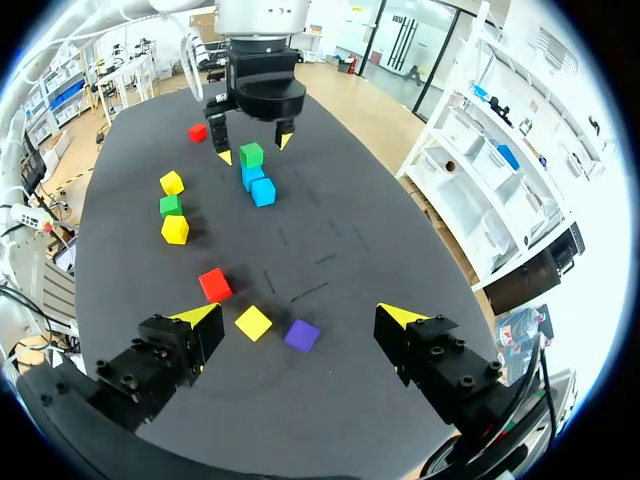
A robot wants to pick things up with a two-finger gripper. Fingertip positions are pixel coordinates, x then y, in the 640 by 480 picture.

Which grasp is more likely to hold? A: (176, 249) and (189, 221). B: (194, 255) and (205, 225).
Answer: A

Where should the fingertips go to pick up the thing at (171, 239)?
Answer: [[159, 234], [197, 233]]

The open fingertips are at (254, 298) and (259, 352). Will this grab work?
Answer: Yes

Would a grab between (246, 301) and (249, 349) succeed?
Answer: Yes

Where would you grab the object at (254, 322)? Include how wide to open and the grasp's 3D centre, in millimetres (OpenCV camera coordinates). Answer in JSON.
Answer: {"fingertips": [[239, 310], [271, 340]], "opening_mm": 53, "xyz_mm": [-63, 110, 231]}

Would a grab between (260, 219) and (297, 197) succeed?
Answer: No

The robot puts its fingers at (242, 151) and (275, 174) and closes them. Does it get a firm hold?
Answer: Yes

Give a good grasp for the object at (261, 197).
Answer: [[239, 198], [273, 178]]

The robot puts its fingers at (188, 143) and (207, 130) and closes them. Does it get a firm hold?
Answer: Yes

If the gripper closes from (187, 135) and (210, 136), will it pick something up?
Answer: Yes

